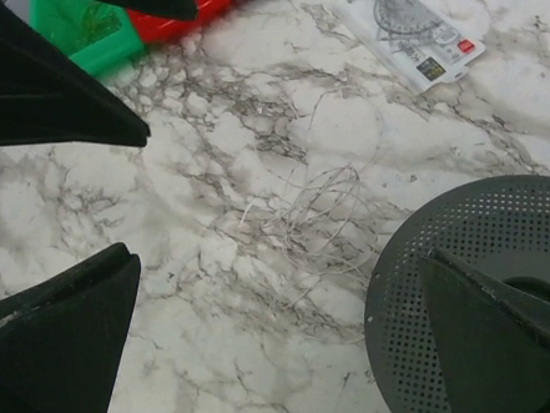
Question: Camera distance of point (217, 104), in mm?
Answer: 553 millimetres.

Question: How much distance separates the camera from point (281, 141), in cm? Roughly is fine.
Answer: 50 centimetres.

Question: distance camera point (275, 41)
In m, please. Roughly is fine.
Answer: 0.56 metres.

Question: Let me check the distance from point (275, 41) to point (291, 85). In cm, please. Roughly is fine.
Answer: 7 centimetres.

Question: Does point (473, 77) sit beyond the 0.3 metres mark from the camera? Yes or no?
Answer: Yes.

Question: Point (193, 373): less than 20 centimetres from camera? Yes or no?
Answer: No.

